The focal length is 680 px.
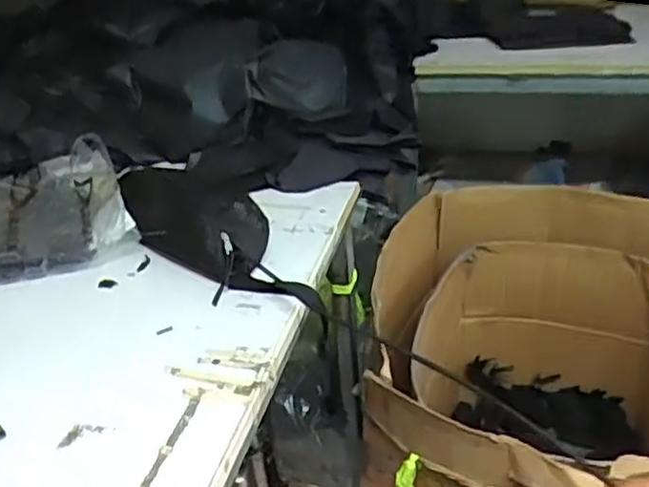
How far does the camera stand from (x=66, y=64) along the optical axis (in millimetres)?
1154

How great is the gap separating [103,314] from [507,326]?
0.93 metres

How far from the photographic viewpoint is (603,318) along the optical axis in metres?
1.34

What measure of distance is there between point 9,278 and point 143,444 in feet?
1.08

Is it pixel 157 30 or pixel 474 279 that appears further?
pixel 474 279

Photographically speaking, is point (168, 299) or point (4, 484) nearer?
point (4, 484)

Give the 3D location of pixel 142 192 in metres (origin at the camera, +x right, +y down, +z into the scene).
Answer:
(-0.227, -0.064, 0.842)

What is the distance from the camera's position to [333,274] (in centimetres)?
106.0

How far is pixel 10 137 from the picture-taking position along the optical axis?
1055 millimetres

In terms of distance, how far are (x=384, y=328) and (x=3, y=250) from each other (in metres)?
0.86

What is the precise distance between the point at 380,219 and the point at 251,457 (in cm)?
67.4

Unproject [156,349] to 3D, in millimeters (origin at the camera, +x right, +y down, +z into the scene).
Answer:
(-172, 108, 688)

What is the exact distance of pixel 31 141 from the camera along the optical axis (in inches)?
41.28

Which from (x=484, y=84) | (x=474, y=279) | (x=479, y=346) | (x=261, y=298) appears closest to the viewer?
(x=261, y=298)

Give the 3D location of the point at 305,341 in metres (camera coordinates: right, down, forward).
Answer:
(-0.032, 0.166, 1.163)

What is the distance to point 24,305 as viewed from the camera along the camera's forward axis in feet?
2.48

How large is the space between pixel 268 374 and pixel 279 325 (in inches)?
2.71

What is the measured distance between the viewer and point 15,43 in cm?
116.2

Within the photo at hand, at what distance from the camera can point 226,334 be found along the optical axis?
0.70 m

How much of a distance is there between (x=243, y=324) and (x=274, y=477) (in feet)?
1.54

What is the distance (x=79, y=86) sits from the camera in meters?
1.14

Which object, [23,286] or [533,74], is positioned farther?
[533,74]

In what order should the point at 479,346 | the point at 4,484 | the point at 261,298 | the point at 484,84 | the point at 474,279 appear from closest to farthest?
1. the point at 4,484
2. the point at 261,298
3. the point at 474,279
4. the point at 479,346
5. the point at 484,84
